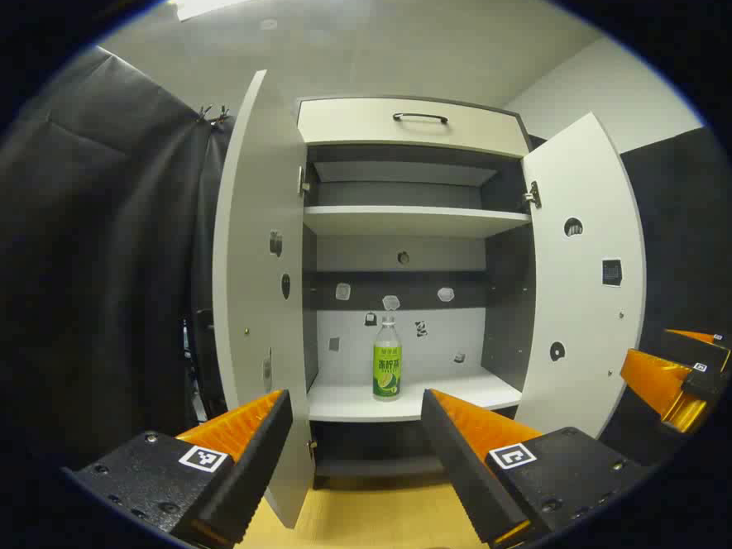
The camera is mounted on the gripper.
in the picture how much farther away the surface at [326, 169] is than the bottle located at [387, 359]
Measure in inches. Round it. 4 in
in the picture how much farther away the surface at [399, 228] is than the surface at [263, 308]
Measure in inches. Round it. 14 in
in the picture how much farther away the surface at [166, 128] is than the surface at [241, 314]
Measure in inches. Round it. 11 in
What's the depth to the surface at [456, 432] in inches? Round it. 4 in
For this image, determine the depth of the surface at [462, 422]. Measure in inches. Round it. 4 in
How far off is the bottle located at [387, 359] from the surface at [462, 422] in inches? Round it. 17 in
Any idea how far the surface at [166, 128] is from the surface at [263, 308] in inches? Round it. 30 in
